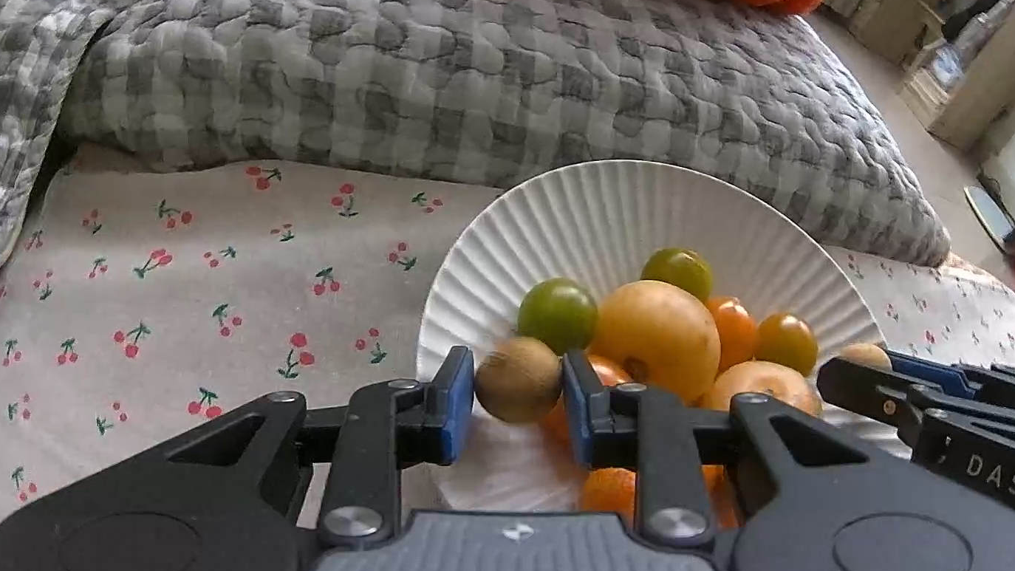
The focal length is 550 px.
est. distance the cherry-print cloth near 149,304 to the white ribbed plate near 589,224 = 18.7 cm.
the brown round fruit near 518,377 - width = 2.4 cm.
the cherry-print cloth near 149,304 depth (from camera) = 18.6 cm.
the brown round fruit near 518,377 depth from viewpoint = 14.1 cm.
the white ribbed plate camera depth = 23.0 cm.
